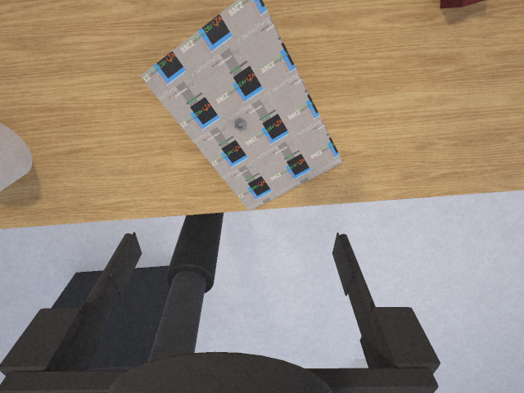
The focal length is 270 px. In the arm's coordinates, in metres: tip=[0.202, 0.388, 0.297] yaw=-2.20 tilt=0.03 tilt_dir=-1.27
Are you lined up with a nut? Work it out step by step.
Nut: at (240, 127)
Where the gripper would land: (244, 122)
Offset right in the picture: about -0.006 m
Offset up in the picture: about -0.007 m
Picture right, in the arm's axes = (cos(yaw), sin(yaw)) = (cos(-2.20), sin(-2.20)) = (-0.589, -0.808)
Picture up, in the arm's axes = (-sin(yaw), cos(yaw)) = (0.808, -0.589)
Move = offset right * picture right + offset up * picture up = -0.006 * (-0.589, -0.808) + (-0.007) * (0.808, -0.589) = (-0.002, 0.009) m
Target = tip + move = (0.202, 0.388) + (-0.002, 0.009) = (0.200, 0.397) m
Length of the move = sqrt((-0.002)^2 + 0.009^2) = 0.009 m
Lined up (within 0.02 m)? 0.009 < 0.02, so yes
